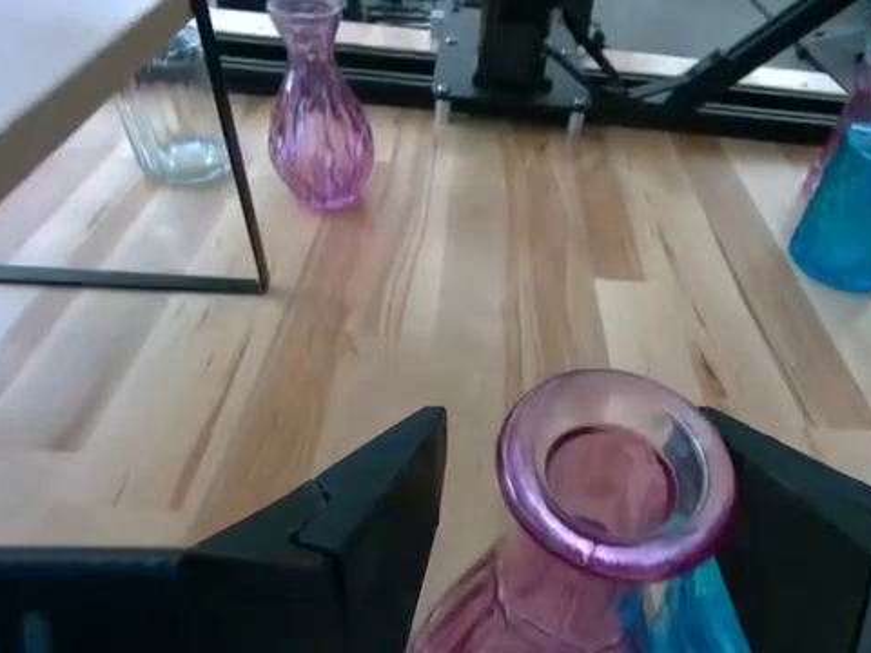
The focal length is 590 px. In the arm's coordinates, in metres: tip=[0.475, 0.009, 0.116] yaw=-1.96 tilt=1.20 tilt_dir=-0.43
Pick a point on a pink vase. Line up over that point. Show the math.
Pink vase: pixel (612, 476)
Going straight down, the gripper lands at: (575, 434)
Error right in the picture ≈ 0.002 m
Error up in the picture ≈ -0.016 m
Picture right, in the arm's axes = (cos(yaw), sin(yaw)) = (cos(-1.96), sin(-1.96)) = (-0.379, -0.925)
Picture up, in the arm's axes = (-sin(yaw), cos(yaw)) = (0.925, -0.379)
Move = error right × picture right + error up × picture up = 0.002 × (-0.379, -0.925) + (-0.016) × (0.925, -0.379) = (-0.016, 0.004) m
Goal = tip + move = (0.475, 0.009) + (-0.016, 0.004) = (0.459, 0.013) m
Distance to move = √((-0.016)² + 0.004²) = 0.016 m
Lined up to begin with (within 0.02 m)? 0.016 < 0.02, so yes
